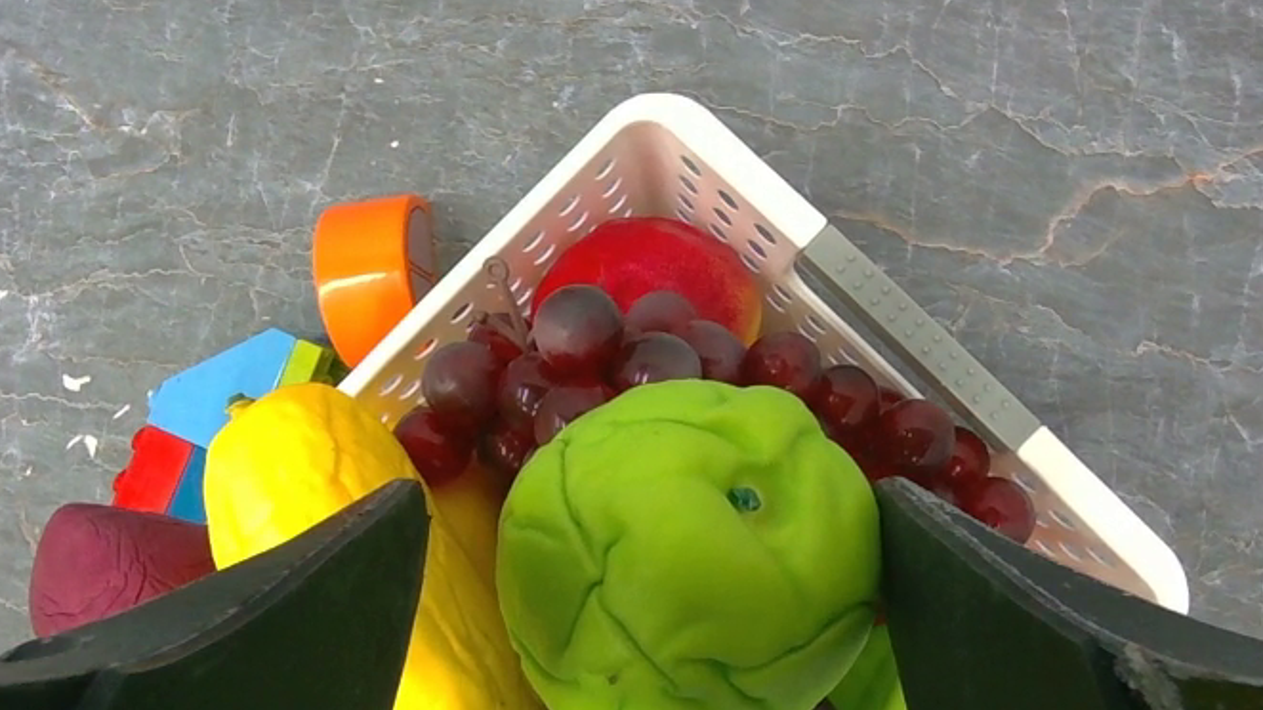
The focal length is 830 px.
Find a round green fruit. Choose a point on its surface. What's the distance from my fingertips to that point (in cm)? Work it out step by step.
Where the fingertips would meet: pixel (647, 493), depth ≈ 15.0 cm
Round green fruit: pixel (691, 512), depth ≈ 12.4 cm
Ahead = object depth - fingertip depth = 12.4 - 15.0 = -2.6 cm
Right of the fingertips ≈ 0.7 cm
Down from the fingertips ≈ 0.0 cm
Total distance = sqrt(ahead^2 + right^2 + down^2) = sqrt((-2.6)^2 + 0.7^2 + 0.0^2) = 2.7 cm
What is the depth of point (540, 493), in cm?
13.1
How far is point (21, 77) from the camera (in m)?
0.324
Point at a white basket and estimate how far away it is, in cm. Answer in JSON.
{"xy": [662, 163], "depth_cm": 25.0}
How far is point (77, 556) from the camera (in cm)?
18.9
